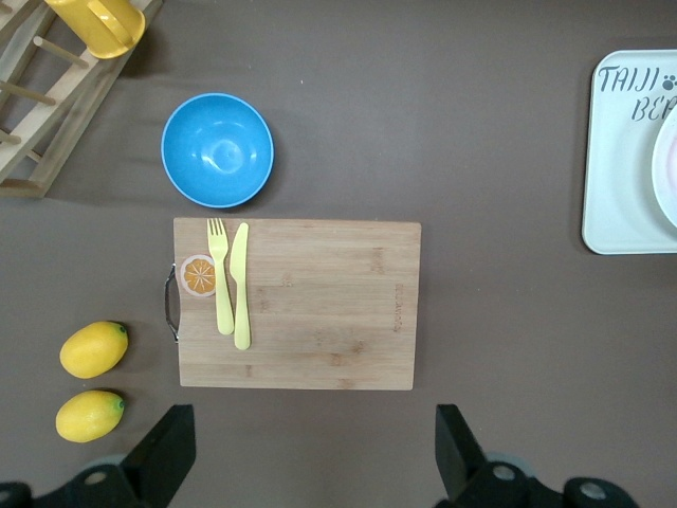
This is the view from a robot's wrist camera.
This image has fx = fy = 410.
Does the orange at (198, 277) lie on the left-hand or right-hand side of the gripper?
Left, judging by the image.

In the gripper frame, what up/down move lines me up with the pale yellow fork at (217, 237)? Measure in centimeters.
Go 5.6 cm up.

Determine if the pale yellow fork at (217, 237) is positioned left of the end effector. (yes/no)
yes

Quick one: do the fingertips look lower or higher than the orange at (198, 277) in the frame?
The fingertips are lower in the frame.

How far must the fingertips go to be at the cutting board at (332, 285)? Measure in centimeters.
39.5 cm away.

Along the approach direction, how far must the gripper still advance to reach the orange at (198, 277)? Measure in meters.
It's 0.388 m.

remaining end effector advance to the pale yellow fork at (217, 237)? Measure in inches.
Something like 15.1 in.

